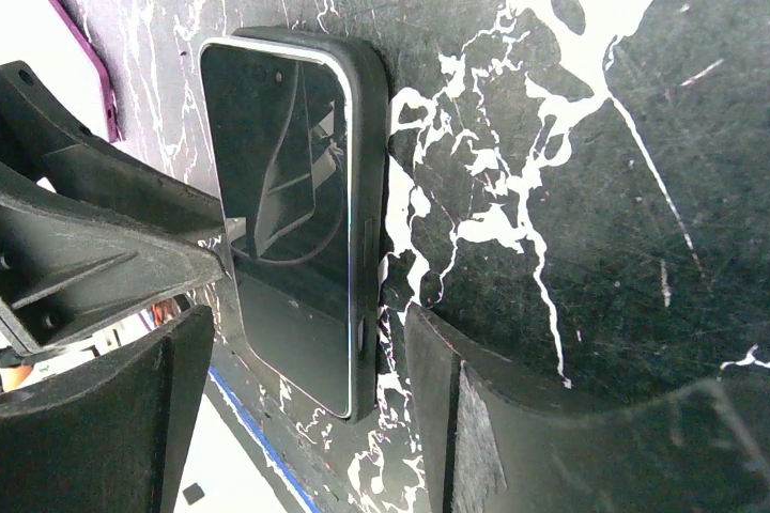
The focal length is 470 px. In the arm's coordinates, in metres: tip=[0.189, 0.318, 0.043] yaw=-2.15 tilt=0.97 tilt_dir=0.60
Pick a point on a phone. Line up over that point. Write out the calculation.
Phone: pixel (297, 93)
Spot straight below the gripper: (345, 298)
Offset right in the picture ~ -0.018 m
Offset up in the picture ~ 0.065 m
Picture right, in the arm's axes = (cos(yaw), sin(yaw)) = (cos(-2.15), sin(-2.15)) = (-0.547, -0.837)
Picture up, in the arm's axes = (-sin(yaw), cos(yaw)) = (0.837, -0.547)
Move = offset right * picture right + offset up * picture up = -0.018 * (-0.547, -0.837) + 0.065 * (0.837, -0.547) = (0.064, -0.020) m
Target = tip + move = (0.189, 0.318) + (0.064, -0.020) = (0.253, 0.298) m
Distance to move = sqrt(0.064**2 + (-0.020)**2) = 0.067 m
Lined up to begin with (within 0.02 m)? 0.067 >= 0.02, so no
